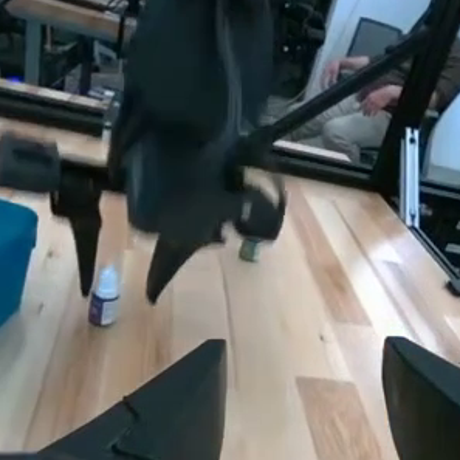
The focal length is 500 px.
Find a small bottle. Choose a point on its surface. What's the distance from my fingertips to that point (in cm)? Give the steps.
Where the fingertips would meet: pixel (310, 363), depth ≈ 11.0 cm
Small bottle: pixel (102, 308), depth ≈ 34.4 cm
Forward = object depth - fingertip depth = 34.4 - 11.0 = 23.4 cm
Right of the fingertips ≈ -12.1 cm
Down from the fingertips ≈ 0.4 cm
Total distance = sqrt(forward^2 + right^2 + down^2) = sqrt(23.4^2 + (-12.1)^2 + 0.4^2) = 26.3 cm
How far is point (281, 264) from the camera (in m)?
0.51
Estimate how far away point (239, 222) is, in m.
0.34
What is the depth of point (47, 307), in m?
0.36
